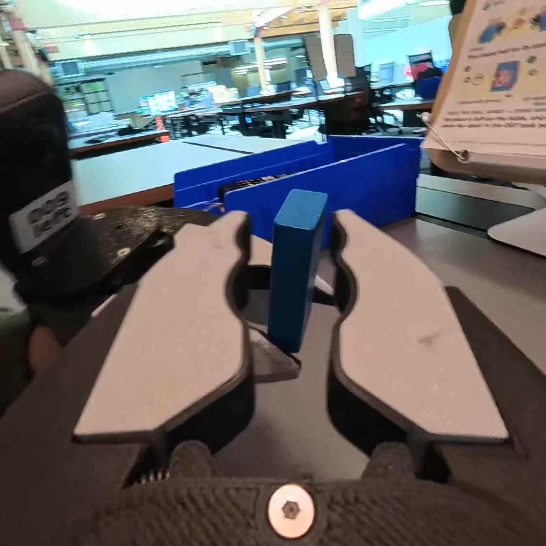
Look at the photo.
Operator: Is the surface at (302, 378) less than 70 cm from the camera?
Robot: yes
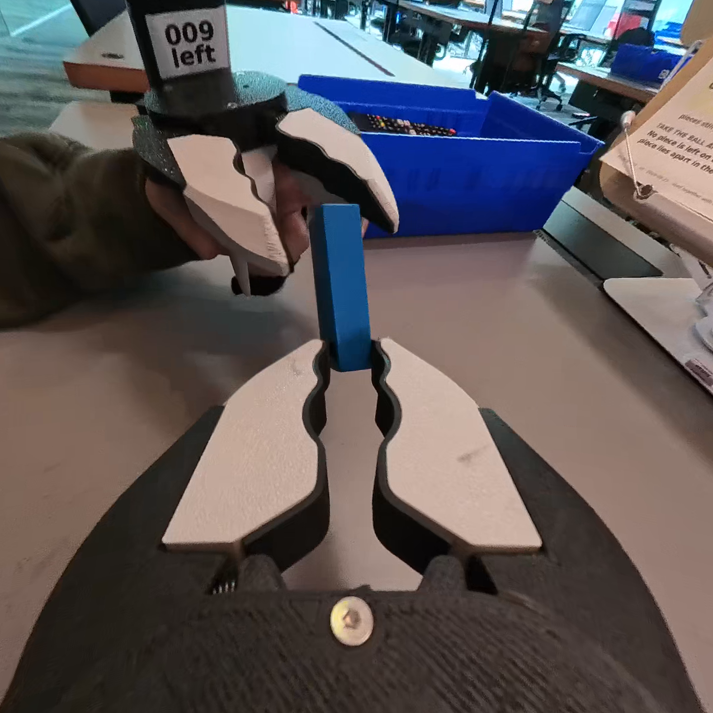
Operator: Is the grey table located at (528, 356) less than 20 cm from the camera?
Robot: no
